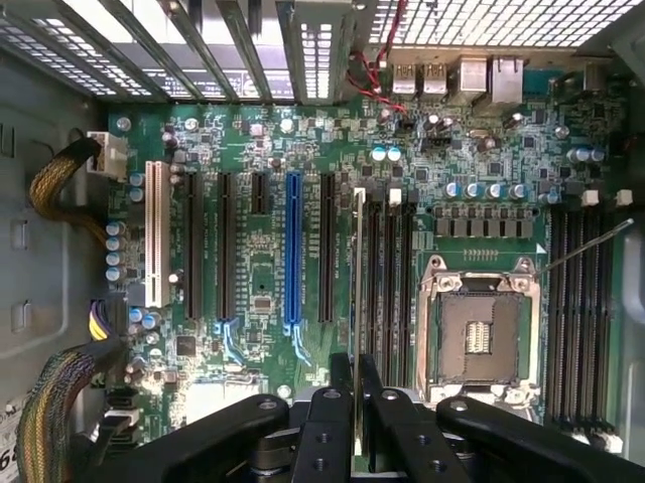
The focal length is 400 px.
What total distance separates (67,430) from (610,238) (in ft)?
1.015

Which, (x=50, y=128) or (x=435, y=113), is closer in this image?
(x=50, y=128)

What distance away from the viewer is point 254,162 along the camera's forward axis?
245 mm

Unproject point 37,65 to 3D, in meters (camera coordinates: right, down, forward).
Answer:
(-0.135, -0.086, 0.187)

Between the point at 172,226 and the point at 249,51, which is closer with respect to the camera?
the point at 249,51

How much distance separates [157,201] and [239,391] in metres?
0.125

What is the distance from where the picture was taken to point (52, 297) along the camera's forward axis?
0.208 meters

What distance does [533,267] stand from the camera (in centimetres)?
24.6

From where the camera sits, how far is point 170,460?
0.253 feet

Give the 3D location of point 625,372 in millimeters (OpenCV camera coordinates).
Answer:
(189, 79, 244)

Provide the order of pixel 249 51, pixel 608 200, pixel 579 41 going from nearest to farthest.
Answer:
pixel 249 51
pixel 579 41
pixel 608 200

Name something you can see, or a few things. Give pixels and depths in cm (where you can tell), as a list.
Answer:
- ram [357,272]
- CPU socket [482,327]: 24.6 cm

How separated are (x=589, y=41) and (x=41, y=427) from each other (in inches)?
12.27

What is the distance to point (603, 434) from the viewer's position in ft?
0.780

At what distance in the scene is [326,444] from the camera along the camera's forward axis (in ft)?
0.270

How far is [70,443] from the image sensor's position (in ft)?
0.581

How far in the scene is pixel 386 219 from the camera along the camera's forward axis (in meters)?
0.242

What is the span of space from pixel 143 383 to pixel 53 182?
0.447 feet
